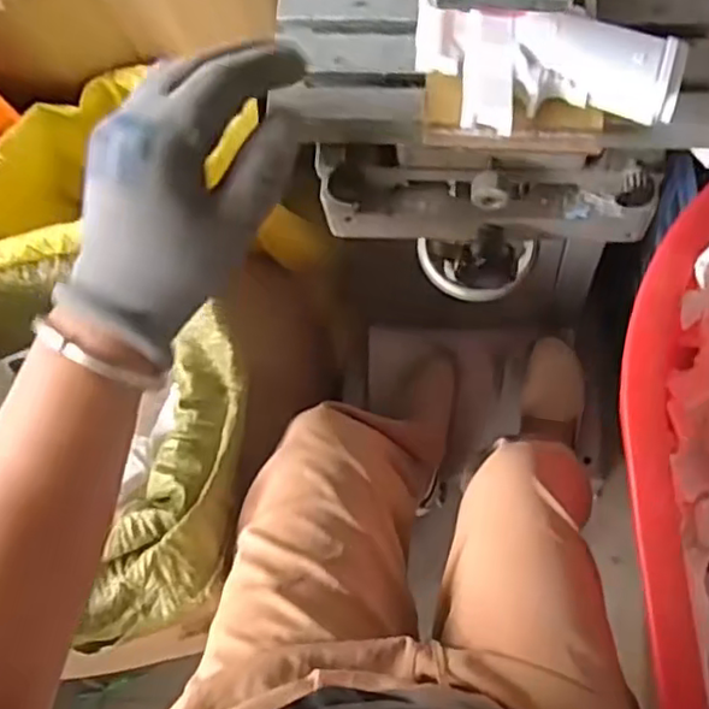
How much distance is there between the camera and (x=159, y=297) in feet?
1.113

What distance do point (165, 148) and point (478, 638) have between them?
0.446m

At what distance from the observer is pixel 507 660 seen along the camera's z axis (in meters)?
0.546

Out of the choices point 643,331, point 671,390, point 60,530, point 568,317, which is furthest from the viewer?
point 568,317

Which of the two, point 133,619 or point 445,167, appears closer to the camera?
point 445,167

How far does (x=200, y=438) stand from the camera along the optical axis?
2.333ft

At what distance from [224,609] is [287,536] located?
0.077 m

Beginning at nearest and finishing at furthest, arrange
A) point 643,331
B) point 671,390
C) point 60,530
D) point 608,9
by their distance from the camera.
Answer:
1. point 60,530
2. point 608,9
3. point 643,331
4. point 671,390

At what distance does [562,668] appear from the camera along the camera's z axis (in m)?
0.533

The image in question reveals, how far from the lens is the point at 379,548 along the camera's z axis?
25.60 inches

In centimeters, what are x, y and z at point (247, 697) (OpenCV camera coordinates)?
(-7.8, 25.5, 54.0)

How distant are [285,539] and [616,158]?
403 mm

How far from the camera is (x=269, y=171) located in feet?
1.124

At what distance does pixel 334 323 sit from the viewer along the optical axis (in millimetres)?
1163

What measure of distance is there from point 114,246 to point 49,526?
0.128 m

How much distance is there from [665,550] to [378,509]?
260mm

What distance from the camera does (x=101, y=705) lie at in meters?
1.113

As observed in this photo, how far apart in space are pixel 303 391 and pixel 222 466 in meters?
0.479

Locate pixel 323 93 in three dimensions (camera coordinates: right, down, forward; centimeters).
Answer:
(-1.4, -14.1, 42.1)

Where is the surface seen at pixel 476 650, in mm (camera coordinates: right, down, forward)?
(96, 234, 552)

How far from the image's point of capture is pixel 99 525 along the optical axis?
14.60 inches

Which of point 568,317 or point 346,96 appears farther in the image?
point 568,317

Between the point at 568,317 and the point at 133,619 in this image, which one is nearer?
the point at 133,619
